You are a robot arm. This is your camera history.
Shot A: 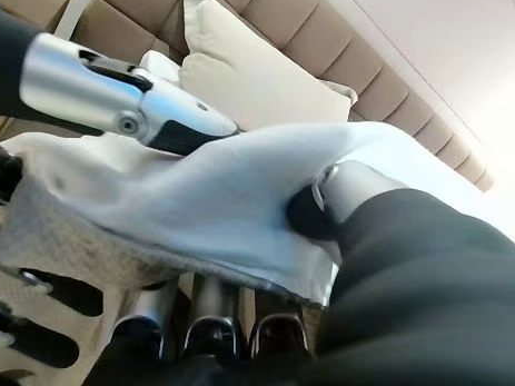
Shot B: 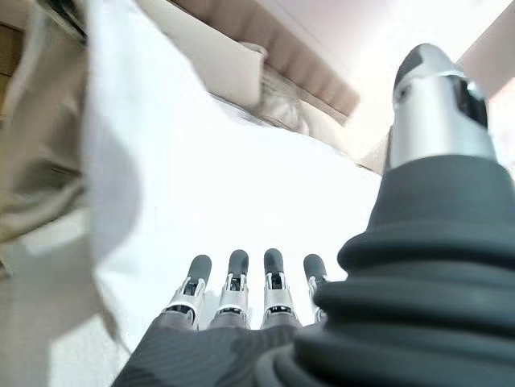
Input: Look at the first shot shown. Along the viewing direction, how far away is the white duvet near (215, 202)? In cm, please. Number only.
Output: 9.4
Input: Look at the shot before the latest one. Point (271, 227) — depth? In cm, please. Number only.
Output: 10.3
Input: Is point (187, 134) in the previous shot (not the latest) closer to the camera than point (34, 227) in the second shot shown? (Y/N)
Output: Y.
